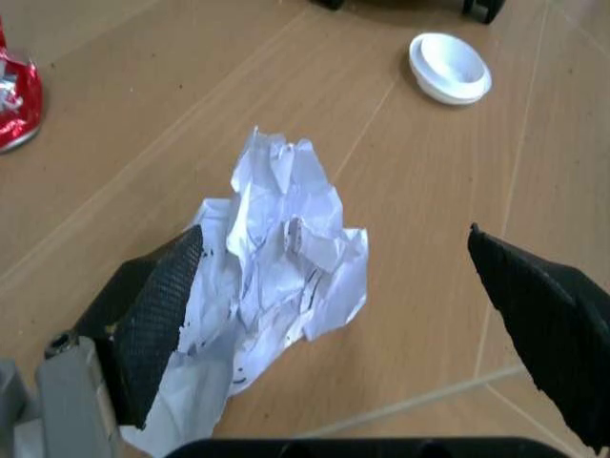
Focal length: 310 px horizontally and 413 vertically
Can you tell how far the white disc at pixel (449, 70) is from the camera? (in cm) No need to be exact.
Somewhere near 36 cm.
The red wrapper at pixel (14, 105) is how far from the camera? (in cm) No need to be exact.
Roughly 24 cm.
In terms of distance from the camera, by what margin does point (592, 191) exceed point (200, 177)? (in cm) No need to be exact.
Depth difference is 6 cm.
